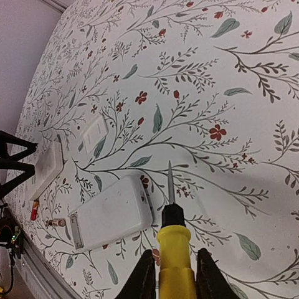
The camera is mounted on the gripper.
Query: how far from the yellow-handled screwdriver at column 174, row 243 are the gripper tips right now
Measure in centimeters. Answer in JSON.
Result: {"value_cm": 0.9}
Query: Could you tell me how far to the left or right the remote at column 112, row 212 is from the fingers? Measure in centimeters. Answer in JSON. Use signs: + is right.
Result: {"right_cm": -5.9}
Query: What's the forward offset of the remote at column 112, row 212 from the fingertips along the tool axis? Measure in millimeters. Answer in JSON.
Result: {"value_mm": 89}
